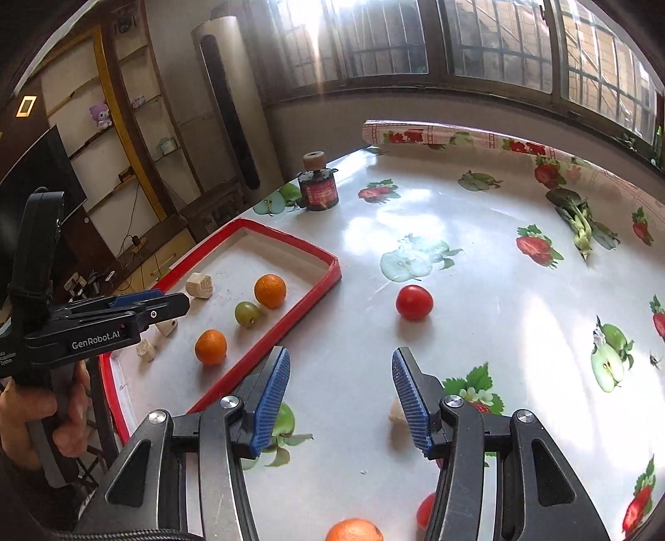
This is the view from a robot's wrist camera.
What horizontal direction, left or right, takes the red tomato at (414, 303) to the orange at (269, 288) in this picture?
Answer: left
Moving the red tomato at (414, 303) toward the red-rimmed tray at (245, 250): is that a move to the left or to the right in this view?
Answer: left
Thinking about the red-rimmed tray at (245, 250), would the red tomato at (414, 303) need to go farther away from the camera or closer to the camera to end up in the same spot?
Answer: farther
Is the red tomato at (414, 303) narrower than 8 centimetres or not?
Answer: yes
Is the orange at (269, 288) narrow enough for the jaws at an opening of 1.6 centimetres?
Answer: no
